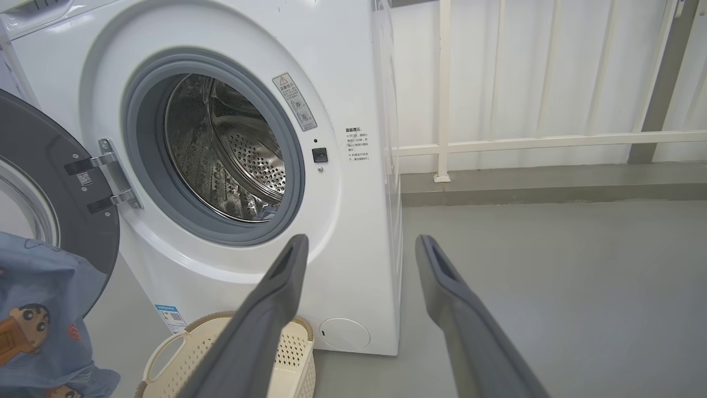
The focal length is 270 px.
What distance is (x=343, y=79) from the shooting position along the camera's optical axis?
33.2 cm

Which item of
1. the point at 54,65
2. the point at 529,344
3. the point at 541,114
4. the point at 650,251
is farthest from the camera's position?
the point at 541,114

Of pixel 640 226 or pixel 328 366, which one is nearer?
pixel 328 366

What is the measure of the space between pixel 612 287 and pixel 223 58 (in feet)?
3.10

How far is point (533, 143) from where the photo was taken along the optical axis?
1.03 metres

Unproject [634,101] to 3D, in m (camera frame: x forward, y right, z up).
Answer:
(0.923, 1.011, 0.346)

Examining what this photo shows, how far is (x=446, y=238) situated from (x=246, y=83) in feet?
2.51

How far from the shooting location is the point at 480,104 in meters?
1.03

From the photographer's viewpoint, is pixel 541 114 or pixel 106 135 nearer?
pixel 106 135

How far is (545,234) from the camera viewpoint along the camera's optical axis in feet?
2.80

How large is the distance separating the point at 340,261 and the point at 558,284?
591 millimetres

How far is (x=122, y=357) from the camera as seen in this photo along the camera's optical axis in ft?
2.13

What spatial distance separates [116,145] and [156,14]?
0.802 feet

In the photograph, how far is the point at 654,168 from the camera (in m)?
1.02

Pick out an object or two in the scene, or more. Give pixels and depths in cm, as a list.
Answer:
- white railing (525, 141): 103.0 cm

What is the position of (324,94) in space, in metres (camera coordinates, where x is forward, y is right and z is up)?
(0.344, -0.036, 0.132)

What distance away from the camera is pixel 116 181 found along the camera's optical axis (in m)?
0.48

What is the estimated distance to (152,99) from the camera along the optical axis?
43.4 centimetres
